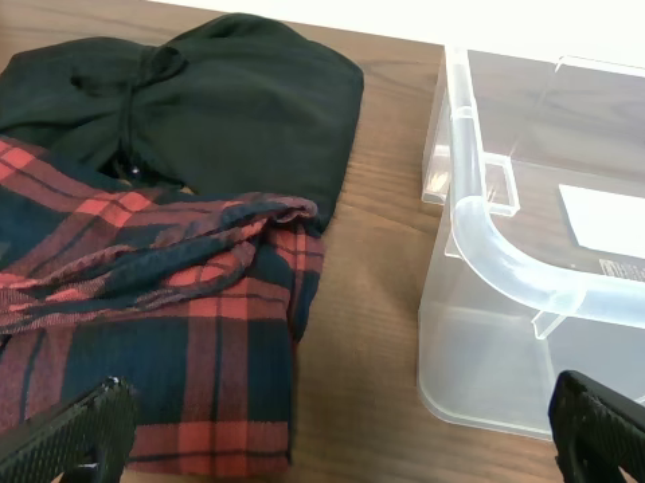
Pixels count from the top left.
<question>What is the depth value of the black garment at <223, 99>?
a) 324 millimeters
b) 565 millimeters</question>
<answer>a</answer>
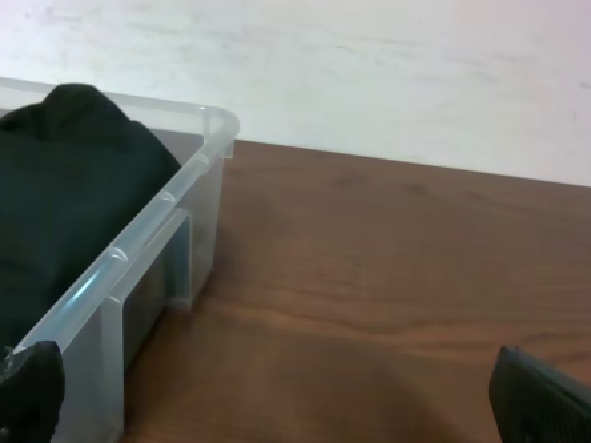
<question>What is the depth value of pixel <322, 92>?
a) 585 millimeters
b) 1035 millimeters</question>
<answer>a</answer>
